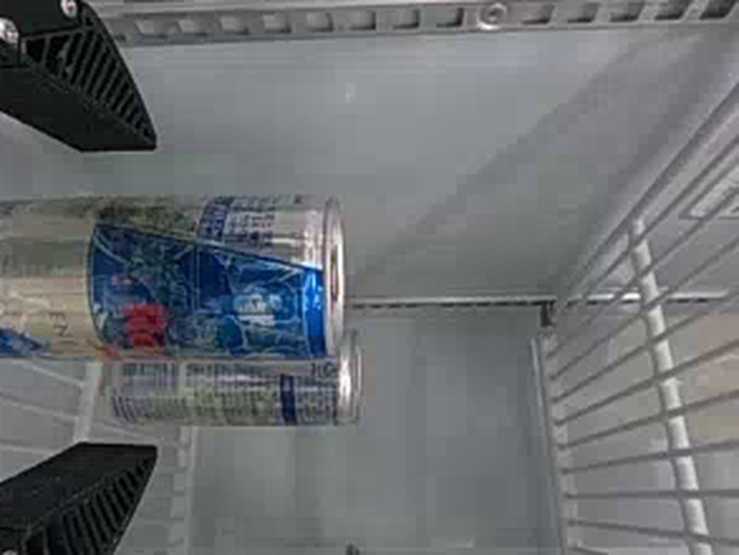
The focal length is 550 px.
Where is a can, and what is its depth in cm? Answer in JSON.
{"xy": [109, 278], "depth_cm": 15.7}
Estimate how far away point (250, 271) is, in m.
0.157
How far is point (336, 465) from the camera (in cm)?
43.2
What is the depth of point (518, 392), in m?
0.445
